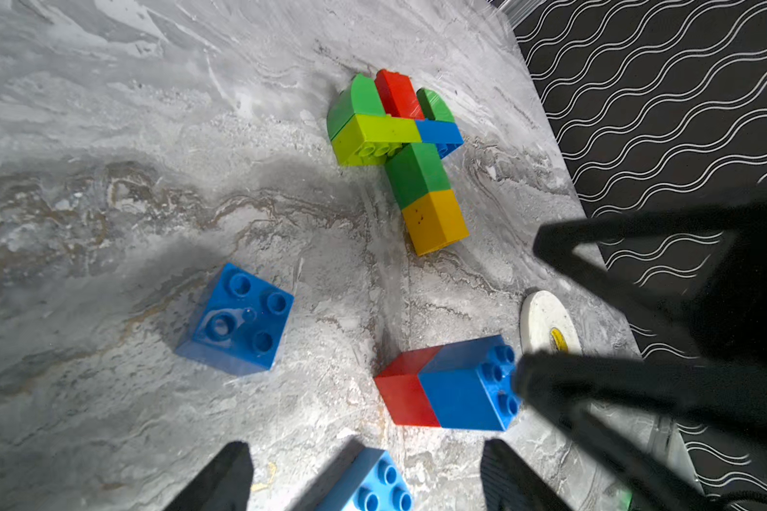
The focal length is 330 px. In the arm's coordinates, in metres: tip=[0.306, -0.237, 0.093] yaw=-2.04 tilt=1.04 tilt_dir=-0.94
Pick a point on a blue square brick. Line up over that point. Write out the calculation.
Blue square brick: pixel (236, 329)
Going straight down, the gripper lands at: (263, 448)
Gap right in the image ≈ -0.032 m
Gap up in the image ≈ 0.041 m
Image right, in the arm's axes = (cos(yaw), sin(yaw)) = (cos(-2.04), sin(-2.04)) = (-0.452, -0.892)
Image up, in the arm's axes = (-sin(yaw), cos(yaw)) = (0.892, -0.452)
Move = gap right · image right + gap up · image up = -0.032 · (-0.452, -0.892) + 0.041 · (0.892, -0.452) = (0.051, 0.010) m
Target = tip + move = (0.306, -0.237) + (0.051, 0.010) = (0.357, -0.227) m
Distance to move = √(0.051² + 0.010²) = 0.052 m
Lined up before the move (within 0.02 m)? 0.052 ≥ 0.02, so no
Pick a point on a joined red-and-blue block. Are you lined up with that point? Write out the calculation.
Joined red-and-blue block: pixel (443, 385)
Going straight down, the gripper lands at: (263, 448)
Gap right in the image ≈ 0.071 m
Gap up in the image ≈ 0.027 m
Image right, in the arm's axes = (cos(yaw), sin(yaw)) = (cos(-2.04), sin(-2.04)) = (-0.452, -0.892)
Image up, in the arm's axes = (-sin(yaw), cos(yaw)) = (0.892, -0.452)
Move = gap right · image right + gap up · image up = 0.071 · (-0.452, -0.892) + 0.027 · (0.892, -0.452) = (-0.008, -0.076) m
Target = tip + move = (0.306, -0.237) + (-0.008, -0.076) = (0.298, -0.313) m
Distance to move = √((-0.008)² + (-0.076)²) = 0.076 m
Lined up (within 0.02 m)? 0.076 ≥ 0.02, so no
